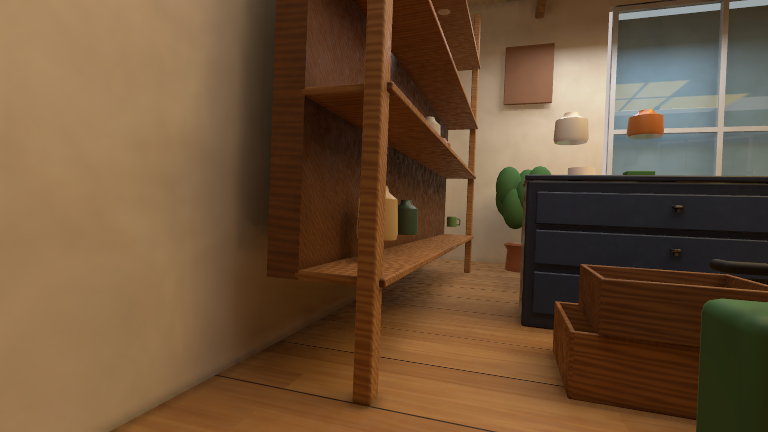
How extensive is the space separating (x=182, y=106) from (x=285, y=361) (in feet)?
3.160

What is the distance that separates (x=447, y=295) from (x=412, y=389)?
5.122ft

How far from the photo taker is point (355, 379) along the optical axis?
3.839 ft

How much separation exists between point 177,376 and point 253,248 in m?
0.503

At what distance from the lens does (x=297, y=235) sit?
4.193 ft

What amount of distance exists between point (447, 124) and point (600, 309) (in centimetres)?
280.1

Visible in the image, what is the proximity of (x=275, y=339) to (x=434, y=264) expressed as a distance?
3.011 m

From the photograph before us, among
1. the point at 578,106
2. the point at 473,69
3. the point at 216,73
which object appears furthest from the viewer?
the point at 578,106

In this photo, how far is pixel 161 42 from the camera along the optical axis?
3.570 feet

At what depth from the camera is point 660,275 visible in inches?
59.12

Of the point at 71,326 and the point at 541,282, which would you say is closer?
the point at 71,326

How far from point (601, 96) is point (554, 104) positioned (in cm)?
50.3

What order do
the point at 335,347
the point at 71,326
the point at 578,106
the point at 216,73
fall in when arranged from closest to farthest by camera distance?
the point at 71,326 < the point at 216,73 < the point at 335,347 < the point at 578,106

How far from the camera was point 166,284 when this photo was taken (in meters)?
1.136

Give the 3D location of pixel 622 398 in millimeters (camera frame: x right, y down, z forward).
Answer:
(742, 568, 1215)

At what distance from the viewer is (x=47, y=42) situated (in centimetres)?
82.5

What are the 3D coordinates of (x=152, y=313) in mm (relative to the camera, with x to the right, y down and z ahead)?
(-649, 273, 1095)

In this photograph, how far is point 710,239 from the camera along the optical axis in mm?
1809

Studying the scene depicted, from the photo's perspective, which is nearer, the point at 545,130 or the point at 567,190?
the point at 567,190

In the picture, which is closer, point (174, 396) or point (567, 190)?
point (174, 396)

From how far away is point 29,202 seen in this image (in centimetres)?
80.6

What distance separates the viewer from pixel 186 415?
3.536ft

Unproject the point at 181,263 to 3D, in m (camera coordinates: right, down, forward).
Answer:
(-0.615, 0.144, 1.185)
